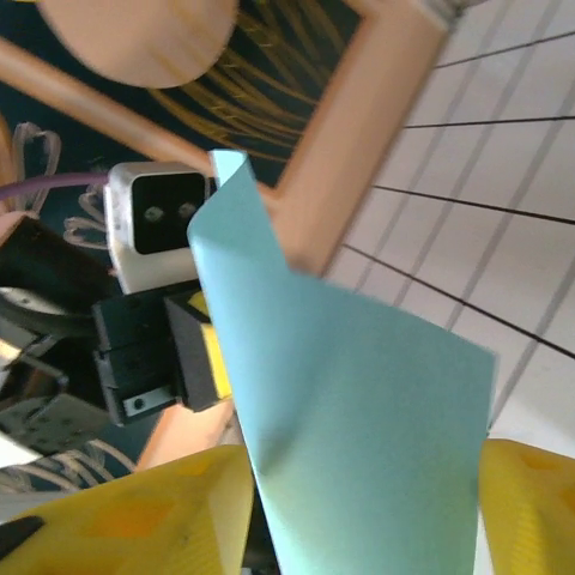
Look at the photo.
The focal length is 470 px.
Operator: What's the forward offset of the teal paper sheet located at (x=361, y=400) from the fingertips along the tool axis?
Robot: 6 mm.
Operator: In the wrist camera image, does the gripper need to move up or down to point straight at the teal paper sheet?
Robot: Up.
